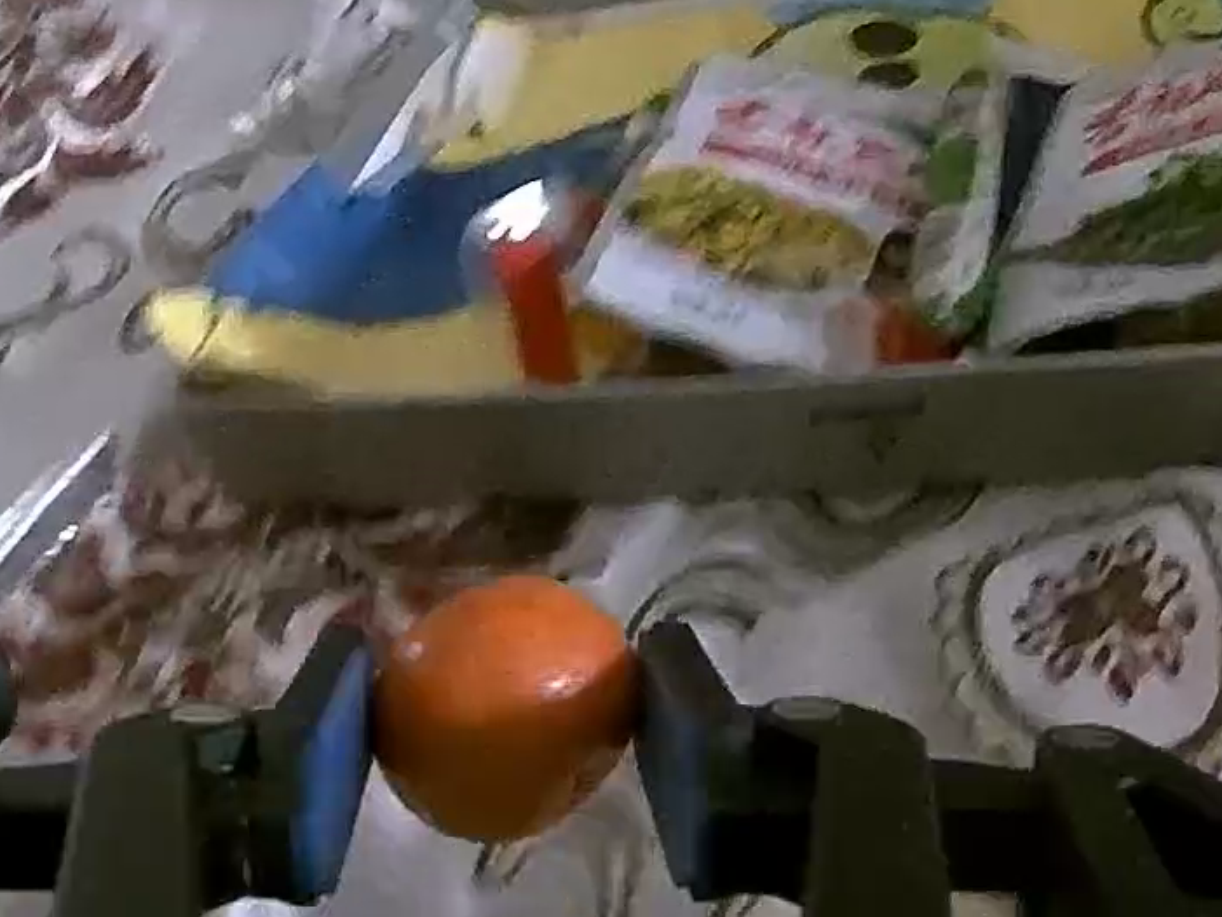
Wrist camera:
I need the width of the small orange fruit at pixel (499, 733). Reply in plain English.
Answer: 3.0 centimetres
Say the depth of the grey tray at pixel (923, 427). Reply in plain English.
Answer: About 25.6 centimetres.
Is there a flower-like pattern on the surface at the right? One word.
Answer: Yes
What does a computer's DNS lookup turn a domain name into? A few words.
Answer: An IP address
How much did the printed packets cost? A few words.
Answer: Can't tell from the photo.
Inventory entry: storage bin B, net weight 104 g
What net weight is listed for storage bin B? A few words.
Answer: 104 g
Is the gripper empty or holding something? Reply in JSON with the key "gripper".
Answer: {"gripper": "holding something"}
